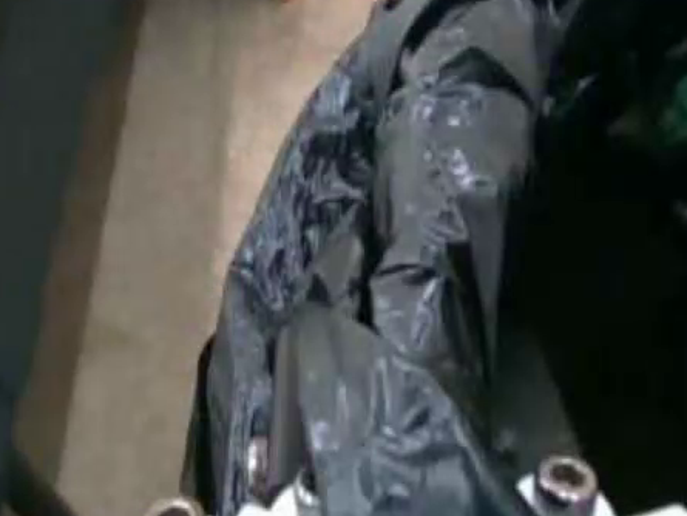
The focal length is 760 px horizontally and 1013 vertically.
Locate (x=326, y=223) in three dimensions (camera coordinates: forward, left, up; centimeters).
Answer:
(13.5, 0.3, 0.4)

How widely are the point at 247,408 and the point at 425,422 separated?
46 millimetres

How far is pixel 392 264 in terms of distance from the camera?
0.106m

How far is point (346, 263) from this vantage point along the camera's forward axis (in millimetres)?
118

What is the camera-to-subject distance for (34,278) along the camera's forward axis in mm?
472

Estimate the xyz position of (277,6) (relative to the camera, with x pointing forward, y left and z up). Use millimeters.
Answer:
(975, 86, 239)

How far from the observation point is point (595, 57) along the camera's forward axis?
15.8 centimetres

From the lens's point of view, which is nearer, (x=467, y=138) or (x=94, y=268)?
(x=467, y=138)

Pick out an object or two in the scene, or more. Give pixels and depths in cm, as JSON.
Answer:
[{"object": "black bag", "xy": [451, 263], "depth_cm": 10.4}]

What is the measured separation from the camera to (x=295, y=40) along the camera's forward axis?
921mm

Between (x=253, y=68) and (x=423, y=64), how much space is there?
2.666ft

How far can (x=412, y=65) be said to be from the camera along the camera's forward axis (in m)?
0.127

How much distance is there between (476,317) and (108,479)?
1.942 ft

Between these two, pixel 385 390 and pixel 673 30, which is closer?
pixel 385 390

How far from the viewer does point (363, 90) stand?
14.0 centimetres

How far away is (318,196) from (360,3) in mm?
809

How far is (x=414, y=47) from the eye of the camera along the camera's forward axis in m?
0.129

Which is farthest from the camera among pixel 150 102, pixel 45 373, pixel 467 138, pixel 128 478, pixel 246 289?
pixel 150 102
